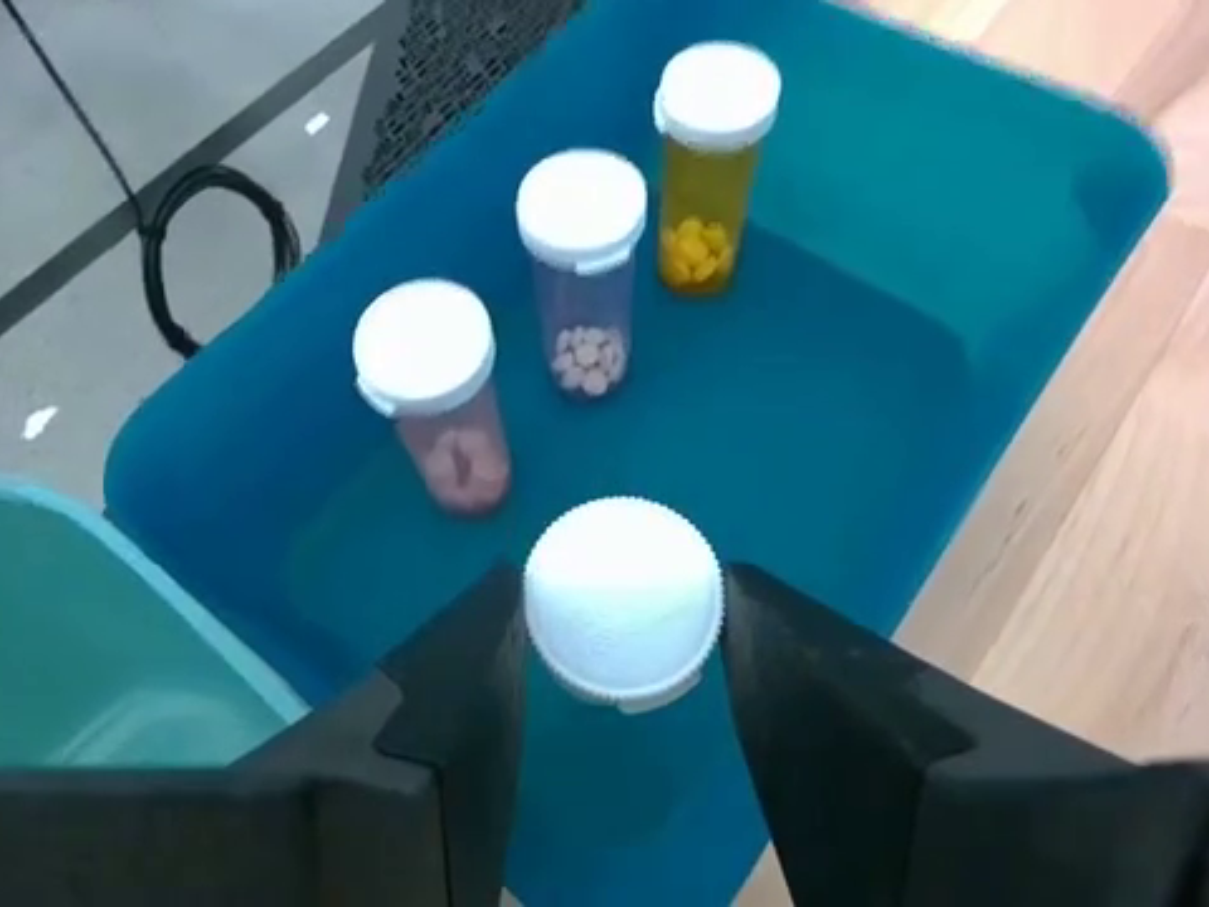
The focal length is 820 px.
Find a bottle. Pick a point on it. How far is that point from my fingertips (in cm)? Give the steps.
Where the fingertips would meet: pixel (628, 603), depth: about 11.0 cm
Bottle: pixel (620, 600), depth: about 10.2 cm
Ahead = object depth - fingertip depth = 10.2 - 11.0 = -0.8 cm
Right of the fingertips: about -0.2 cm
Down from the fingertips: about -0.2 cm
Distance = sqrt(ahead^2 + right^2 + down^2) = sqrt((-0.8)^2 + (-0.2)^2 + (-0.2)^2) = 0.8 cm
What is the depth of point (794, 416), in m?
0.211
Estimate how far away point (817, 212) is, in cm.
22.0
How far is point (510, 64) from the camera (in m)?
0.687
